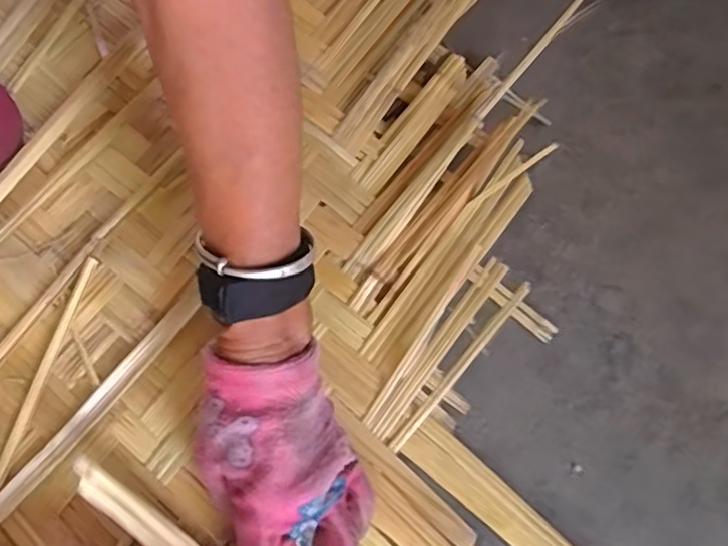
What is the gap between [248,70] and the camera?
0.250m

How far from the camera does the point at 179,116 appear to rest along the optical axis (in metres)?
0.266

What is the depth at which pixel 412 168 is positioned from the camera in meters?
0.444

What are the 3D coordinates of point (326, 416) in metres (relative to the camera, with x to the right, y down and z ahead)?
(-0.023, 0.076, 0.361)

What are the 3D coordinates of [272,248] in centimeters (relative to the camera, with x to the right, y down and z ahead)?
(-4.5, -1.2, 30.2)

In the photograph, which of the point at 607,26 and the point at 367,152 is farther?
the point at 607,26

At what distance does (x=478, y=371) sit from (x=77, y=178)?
0.973ft

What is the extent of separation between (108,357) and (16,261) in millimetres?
90

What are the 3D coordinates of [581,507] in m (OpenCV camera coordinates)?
(0.121, 0.133, 0.424)

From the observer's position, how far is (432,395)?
0.408 m

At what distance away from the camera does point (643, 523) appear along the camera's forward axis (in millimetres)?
426

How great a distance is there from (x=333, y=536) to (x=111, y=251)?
21.4cm

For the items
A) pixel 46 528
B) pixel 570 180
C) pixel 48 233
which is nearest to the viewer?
pixel 46 528

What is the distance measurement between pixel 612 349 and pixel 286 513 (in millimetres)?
241

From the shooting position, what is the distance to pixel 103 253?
1.312 feet

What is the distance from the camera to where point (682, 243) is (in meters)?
0.480

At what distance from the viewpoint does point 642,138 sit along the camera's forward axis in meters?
0.502

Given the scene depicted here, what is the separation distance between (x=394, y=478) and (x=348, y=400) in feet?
0.158

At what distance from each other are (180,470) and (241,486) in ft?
0.232

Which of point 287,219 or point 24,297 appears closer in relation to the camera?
point 287,219

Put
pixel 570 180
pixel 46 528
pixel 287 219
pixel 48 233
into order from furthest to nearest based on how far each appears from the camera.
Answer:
1. pixel 570 180
2. pixel 48 233
3. pixel 46 528
4. pixel 287 219

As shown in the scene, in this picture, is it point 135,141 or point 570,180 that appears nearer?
point 135,141

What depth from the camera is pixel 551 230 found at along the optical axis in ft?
1.552
